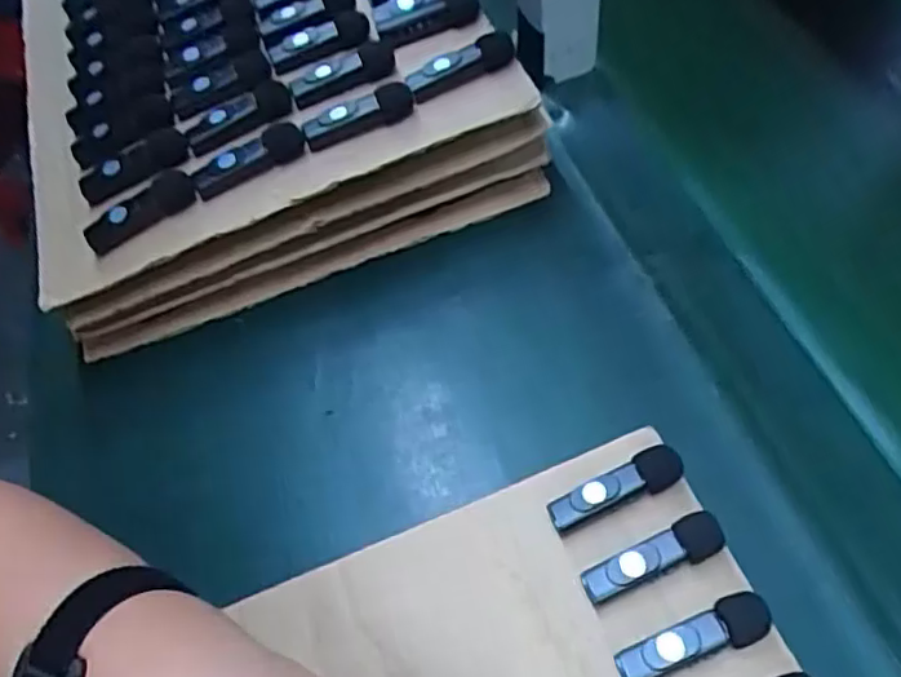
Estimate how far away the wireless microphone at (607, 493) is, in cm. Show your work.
Edge pixels: (551, 522), (681, 458)
True span parallel to the image plane ≈ 6.7 cm
Span in pixels = √((681 - 551)² + (522 - 458)²) = 145 px
Focal length ≈ 750 px
Depth = focal length · true span / span in pixels = 750 · 6.7 / 145 = 34.7 cm
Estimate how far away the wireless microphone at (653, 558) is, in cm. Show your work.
Edge pixels: (585, 592), (719, 525)
True span parallel to the image plane ≈ 6.5 cm
Span in pixels = √((719 - 585)² + (592 - 525)²) = 150 px
Depth = focal length · true span / span in pixels = 750 · 6.5 / 150 = 32.5 cm
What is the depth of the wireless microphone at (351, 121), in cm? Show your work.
Edge pixels: (305, 138), (412, 95)
True span parallel to the image plane ≈ 6.6 cm
Span in pixels = √((412 - 305)² + (138 - 95)²) = 115 px
Depth = focal length · true span / span in pixels = 750 · 6.6 / 115 = 43.0 cm
